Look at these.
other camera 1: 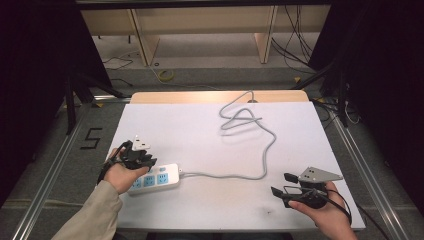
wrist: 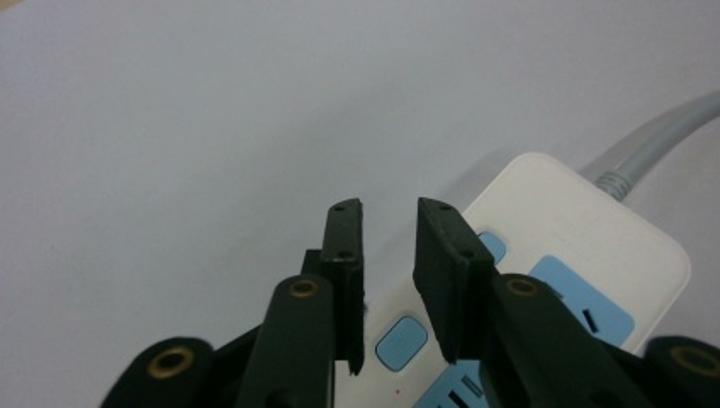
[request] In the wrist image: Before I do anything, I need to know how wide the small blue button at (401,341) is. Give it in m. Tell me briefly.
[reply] Something like 0.012 m.
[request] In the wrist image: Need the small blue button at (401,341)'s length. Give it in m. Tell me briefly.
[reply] I'd put the small blue button at (401,341) at 0.018 m.
